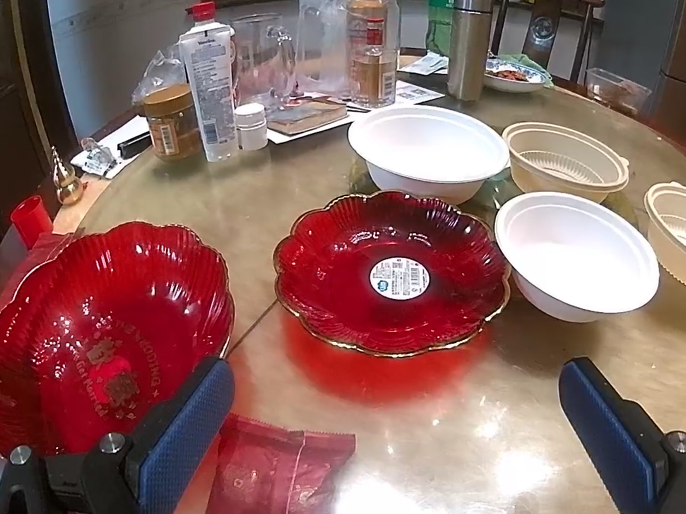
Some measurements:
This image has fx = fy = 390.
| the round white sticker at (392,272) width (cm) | 4.4 |
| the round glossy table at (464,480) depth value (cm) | 20.2 |
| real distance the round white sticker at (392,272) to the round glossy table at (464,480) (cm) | 15.5 |
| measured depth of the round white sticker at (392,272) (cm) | 28.6 |
